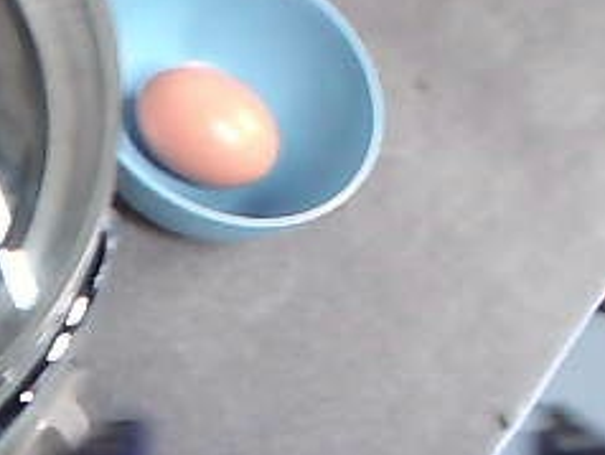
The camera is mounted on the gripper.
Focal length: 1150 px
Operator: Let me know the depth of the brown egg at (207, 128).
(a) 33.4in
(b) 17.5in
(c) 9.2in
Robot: b
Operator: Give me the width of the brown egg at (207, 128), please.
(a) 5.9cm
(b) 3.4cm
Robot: a
